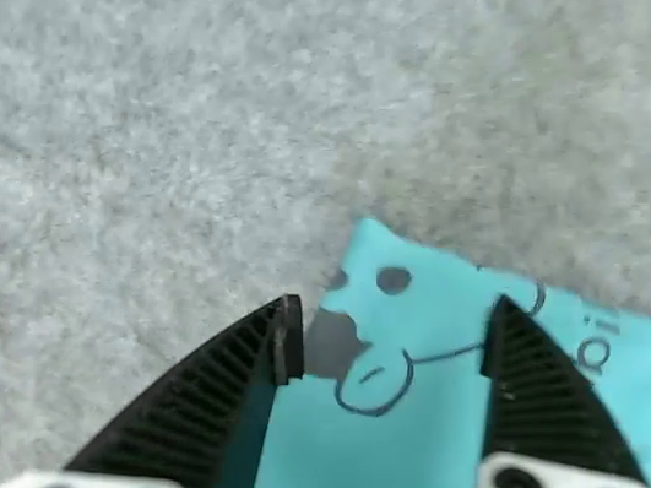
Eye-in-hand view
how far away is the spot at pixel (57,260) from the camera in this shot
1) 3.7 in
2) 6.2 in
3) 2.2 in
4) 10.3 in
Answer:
2
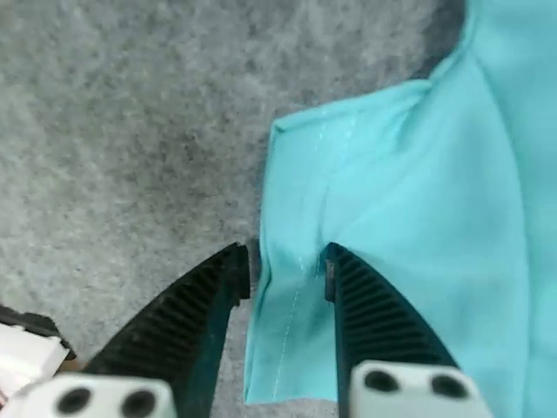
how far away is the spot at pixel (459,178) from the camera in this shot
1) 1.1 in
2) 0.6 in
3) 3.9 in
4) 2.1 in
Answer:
3
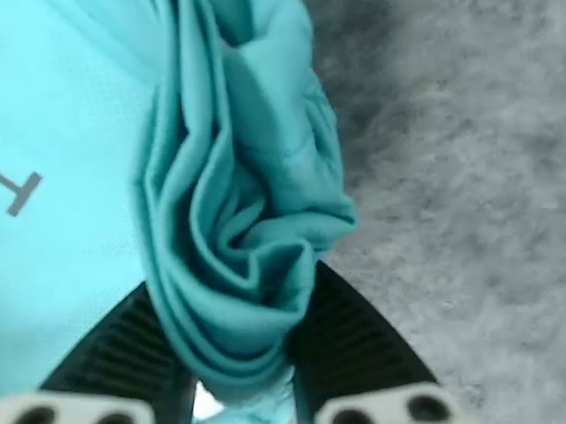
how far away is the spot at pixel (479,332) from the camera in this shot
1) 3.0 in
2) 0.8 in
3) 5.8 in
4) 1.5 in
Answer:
3
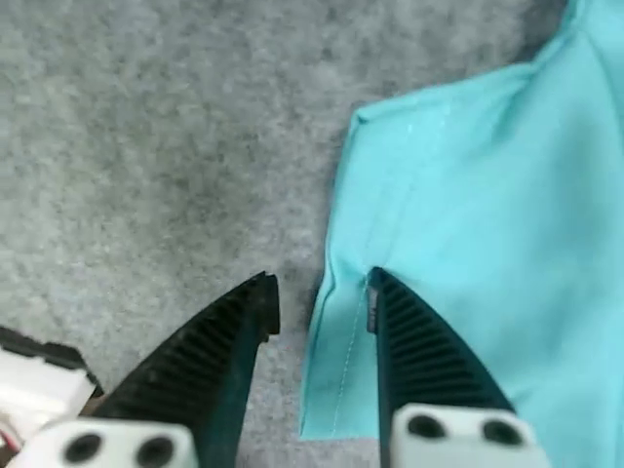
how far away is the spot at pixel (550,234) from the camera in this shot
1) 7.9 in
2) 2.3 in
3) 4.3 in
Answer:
3
